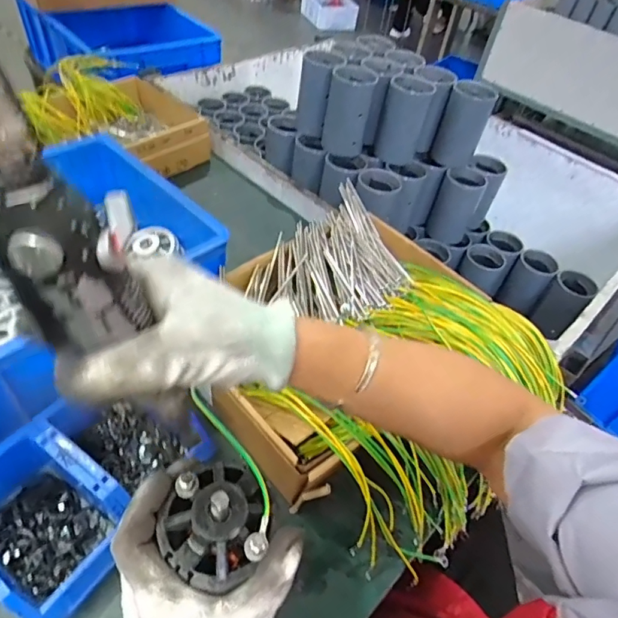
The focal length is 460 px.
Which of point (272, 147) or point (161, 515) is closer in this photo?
point (161, 515)

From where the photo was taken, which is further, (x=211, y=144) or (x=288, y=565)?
(x=211, y=144)

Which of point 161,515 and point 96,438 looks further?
point 96,438

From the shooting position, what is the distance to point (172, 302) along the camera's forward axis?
24.0cm

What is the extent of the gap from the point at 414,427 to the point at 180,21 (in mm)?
1279

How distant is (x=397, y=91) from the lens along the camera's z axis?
2.434ft

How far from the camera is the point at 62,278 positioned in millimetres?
188

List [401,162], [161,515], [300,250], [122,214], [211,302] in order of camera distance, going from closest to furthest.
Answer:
[122,214]
[211,302]
[161,515]
[300,250]
[401,162]

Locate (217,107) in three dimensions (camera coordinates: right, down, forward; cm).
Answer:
(-22.1, -48.8, 110.8)

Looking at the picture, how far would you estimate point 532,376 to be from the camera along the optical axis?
1.890ft

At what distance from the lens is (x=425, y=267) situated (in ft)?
2.221

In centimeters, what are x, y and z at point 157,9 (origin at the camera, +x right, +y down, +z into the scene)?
(-39.7, -78.3, 119.9)

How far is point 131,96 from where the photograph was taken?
965mm

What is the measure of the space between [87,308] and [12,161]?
0.214ft

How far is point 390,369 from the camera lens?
0.304m

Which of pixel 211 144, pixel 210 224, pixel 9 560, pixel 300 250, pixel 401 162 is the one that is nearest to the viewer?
pixel 9 560

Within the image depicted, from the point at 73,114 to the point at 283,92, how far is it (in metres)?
0.550

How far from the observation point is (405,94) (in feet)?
2.427

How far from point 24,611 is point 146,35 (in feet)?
4.239

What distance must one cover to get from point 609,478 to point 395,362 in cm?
13.4

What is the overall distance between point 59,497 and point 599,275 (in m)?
1.254

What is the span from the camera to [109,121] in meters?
0.914

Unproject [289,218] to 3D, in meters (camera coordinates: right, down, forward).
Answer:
(-0.036, -0.166, 0.836)
